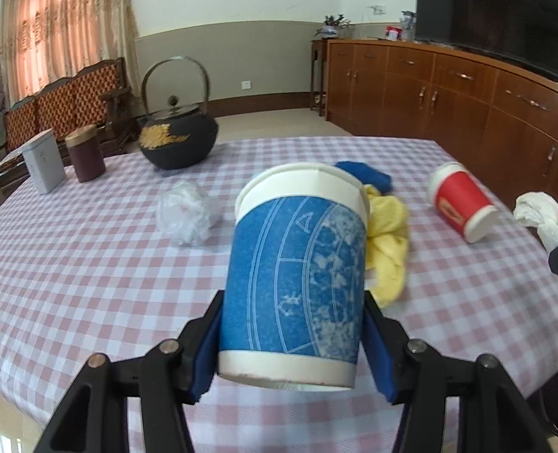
I need to know: is pixel (x=403, y=305) over 100 mm from the camera? Reply YES or NO.
YES

What's the additional depth of pixel (x=250, y=45) compared with pixel (x=140, y=272) in millimeters? Tell me briefly.
Roughly 1800 mm.

Please report how much more distance separates the camera from pixel (x=208, y=33) than from pixel (x=457, y=82). Use millimeters. Tell me briefly.
It's 1008 mm farther away.

If I'm looking through this camera, how far away is pixel (x=467, y=274) in millimeters? Tell me briefly.
I'd estimate 208 mm.

Checking: how far is pixel (x=276, y=18) from my camera right now in millimeters? Tell me briefly.
Roughly 1913 mm.

